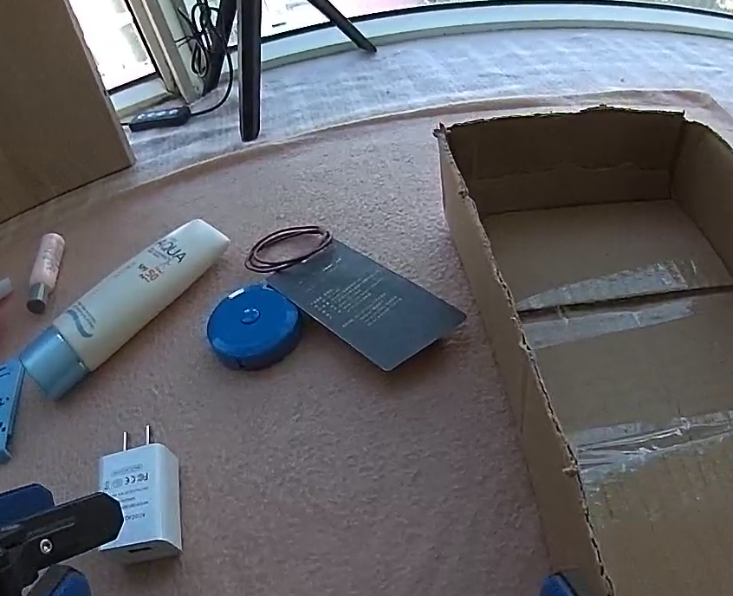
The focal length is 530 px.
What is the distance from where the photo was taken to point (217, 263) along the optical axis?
30.5 cm

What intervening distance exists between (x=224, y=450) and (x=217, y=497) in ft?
0.07

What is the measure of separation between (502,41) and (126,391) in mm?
482

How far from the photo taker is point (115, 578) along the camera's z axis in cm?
18.3

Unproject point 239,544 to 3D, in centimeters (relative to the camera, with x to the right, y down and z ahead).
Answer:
(-4.9, 9.5, 18.9)

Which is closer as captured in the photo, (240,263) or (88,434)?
(88,434)

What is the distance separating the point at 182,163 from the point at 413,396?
0.930 feet

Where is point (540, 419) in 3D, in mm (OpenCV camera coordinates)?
(55, 36, 159)

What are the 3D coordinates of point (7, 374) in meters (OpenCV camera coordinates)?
(-0.216, 0.036, 0.270)

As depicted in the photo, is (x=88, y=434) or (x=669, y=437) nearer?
(x=669, y=437)

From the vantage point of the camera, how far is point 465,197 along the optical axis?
0.22 meters

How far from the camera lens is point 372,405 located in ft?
0.74

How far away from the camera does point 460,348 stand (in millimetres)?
240

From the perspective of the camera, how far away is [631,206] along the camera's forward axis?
28.8 cm

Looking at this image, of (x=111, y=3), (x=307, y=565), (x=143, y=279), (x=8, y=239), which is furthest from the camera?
(x=111, y=3)

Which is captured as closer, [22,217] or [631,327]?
[631,327]

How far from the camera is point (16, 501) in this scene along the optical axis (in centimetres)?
16.9

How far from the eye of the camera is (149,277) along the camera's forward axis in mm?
272

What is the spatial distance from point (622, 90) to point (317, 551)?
1.413ft

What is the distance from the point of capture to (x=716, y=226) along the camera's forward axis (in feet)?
0.83

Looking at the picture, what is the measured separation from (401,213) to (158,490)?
20.3 centimetres

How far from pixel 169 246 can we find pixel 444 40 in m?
0.38

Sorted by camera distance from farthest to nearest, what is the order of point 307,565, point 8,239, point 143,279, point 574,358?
point 8,239
point 143,279
point 574,358
point 307,565
